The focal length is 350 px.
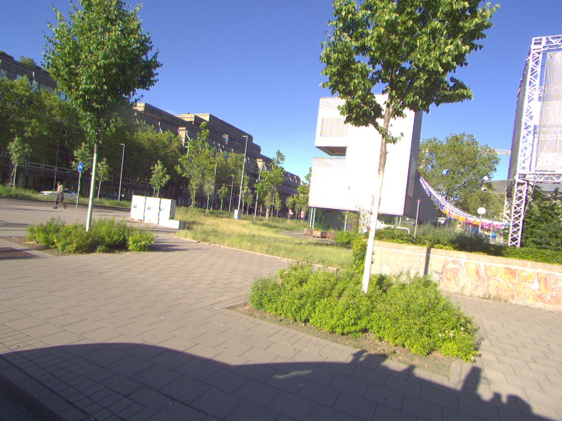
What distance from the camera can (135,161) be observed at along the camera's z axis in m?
67.3

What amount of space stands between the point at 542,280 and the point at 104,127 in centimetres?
1063

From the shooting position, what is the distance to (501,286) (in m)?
7.60

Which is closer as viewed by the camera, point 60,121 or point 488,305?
point 488,305

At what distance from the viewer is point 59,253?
7.30 metres

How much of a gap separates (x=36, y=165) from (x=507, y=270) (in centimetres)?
7450

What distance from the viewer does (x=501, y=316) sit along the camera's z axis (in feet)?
20.5

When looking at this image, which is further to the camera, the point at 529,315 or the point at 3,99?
the point at 3,99

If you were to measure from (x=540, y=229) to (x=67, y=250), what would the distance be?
1646 cm

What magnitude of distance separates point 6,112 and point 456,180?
246 ft

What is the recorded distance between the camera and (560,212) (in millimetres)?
13762

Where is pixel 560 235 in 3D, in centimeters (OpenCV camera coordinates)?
(1033, 89, 1297)

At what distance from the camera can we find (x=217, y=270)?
739 centimetres

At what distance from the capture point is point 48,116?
185ft

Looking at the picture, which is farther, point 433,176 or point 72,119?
point 433,176

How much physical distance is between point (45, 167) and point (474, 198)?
262 feet

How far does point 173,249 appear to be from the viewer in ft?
31.3

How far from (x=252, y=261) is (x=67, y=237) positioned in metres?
4.32

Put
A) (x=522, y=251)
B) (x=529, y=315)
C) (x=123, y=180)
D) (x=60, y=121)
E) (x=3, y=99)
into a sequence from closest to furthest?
(x=529, y=315)
(x=522, y=251)
(x=3, y=99)
(x=60, y=121)
(x=123, y=180)

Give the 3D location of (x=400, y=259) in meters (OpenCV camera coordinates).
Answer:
(2.96, 1.17, 8.63)

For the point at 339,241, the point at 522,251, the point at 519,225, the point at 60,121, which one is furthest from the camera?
the point at 60,121

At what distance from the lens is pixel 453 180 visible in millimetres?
64733

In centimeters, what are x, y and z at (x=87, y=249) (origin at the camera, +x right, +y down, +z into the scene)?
(-432, 85, 765)
